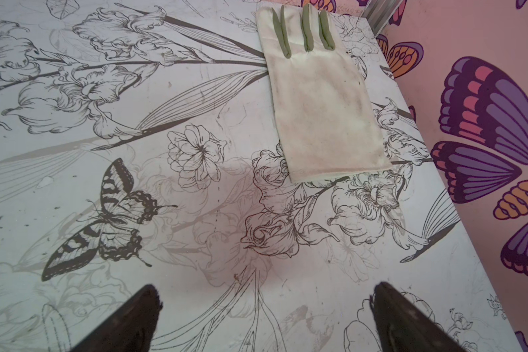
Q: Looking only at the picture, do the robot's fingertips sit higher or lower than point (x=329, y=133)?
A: lower
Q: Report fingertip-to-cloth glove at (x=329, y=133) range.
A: 20.3 cm
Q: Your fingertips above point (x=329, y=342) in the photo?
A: yes
